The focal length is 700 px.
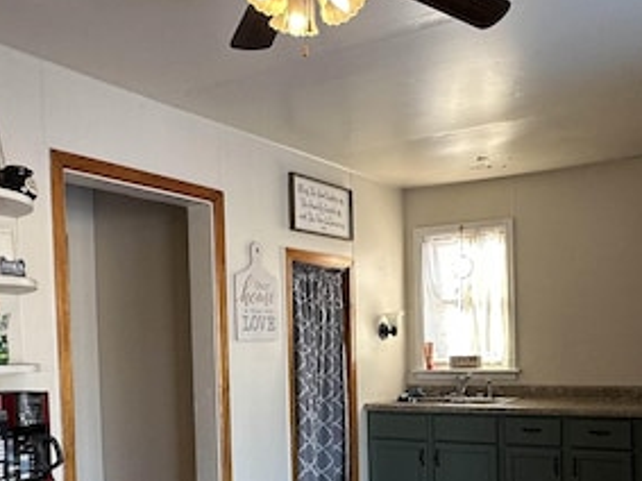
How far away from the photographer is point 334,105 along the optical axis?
349 centimetres

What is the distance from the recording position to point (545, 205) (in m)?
4.83

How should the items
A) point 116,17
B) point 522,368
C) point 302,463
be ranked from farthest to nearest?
point 522,368 > point 302,463 > point 116,17

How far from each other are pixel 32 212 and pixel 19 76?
51 centimetres

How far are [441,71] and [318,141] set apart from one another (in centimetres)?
120

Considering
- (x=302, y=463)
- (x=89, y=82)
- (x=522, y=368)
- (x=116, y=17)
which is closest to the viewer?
(x=116, y=17)

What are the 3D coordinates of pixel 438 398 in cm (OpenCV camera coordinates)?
(85, 113, 483)

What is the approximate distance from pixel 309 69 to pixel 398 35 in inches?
18.3

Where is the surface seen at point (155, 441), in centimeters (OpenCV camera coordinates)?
(-94, 116, 399)

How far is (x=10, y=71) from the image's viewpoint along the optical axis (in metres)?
2.90

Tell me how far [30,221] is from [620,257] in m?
3.48

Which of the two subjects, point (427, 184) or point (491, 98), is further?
point (427, 184)

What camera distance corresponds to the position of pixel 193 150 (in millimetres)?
3635

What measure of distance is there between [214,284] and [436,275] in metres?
2.16

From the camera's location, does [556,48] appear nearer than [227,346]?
Yes

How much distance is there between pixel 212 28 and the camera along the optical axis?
268cm

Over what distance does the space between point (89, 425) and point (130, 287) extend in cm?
86

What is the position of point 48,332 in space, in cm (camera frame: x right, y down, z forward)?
(-107, 38, 286)

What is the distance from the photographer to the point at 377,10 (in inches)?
99.5

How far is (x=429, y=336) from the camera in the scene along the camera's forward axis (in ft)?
17.1

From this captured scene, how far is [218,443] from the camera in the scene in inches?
138

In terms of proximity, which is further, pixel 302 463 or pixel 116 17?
pixel 302 463

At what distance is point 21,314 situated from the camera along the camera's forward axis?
110 inches
